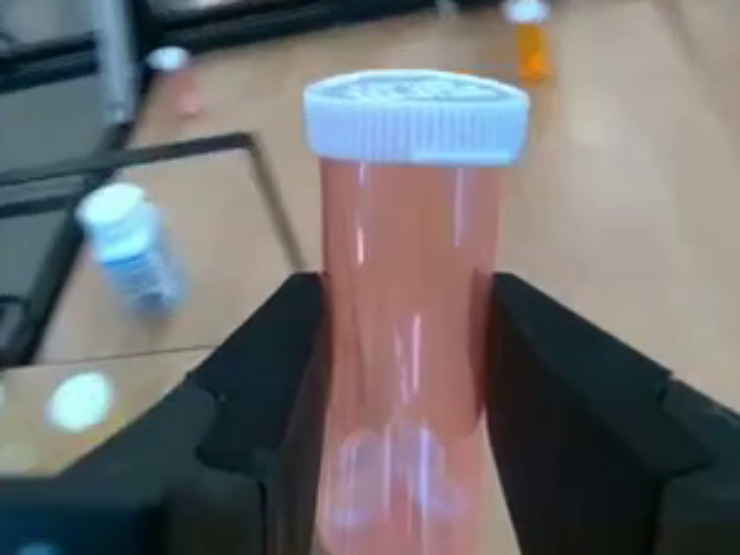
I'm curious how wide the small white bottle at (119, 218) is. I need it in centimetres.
4.3 centimetres
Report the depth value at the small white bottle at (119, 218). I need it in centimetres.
50.4 centimetres
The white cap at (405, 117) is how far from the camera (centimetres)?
9.2 centimetres
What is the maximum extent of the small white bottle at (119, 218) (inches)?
3.7 inches
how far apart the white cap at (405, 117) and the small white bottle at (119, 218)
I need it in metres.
0.434 metres
